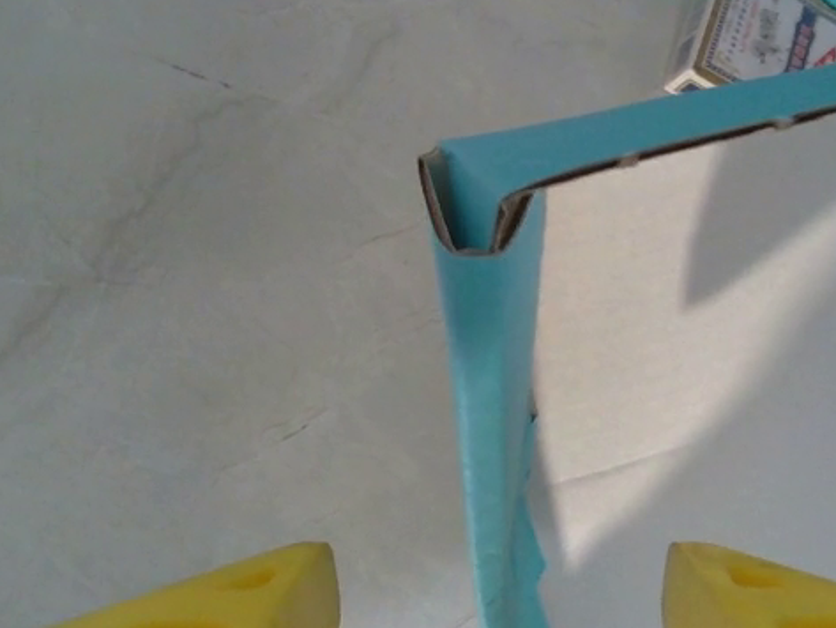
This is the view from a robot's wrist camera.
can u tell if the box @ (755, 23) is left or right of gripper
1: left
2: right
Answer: 2: right
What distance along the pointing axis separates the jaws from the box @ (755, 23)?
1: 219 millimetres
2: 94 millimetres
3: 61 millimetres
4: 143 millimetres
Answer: 1: 219 millimetres
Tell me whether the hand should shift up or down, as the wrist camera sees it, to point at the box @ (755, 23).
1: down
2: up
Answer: 2: up
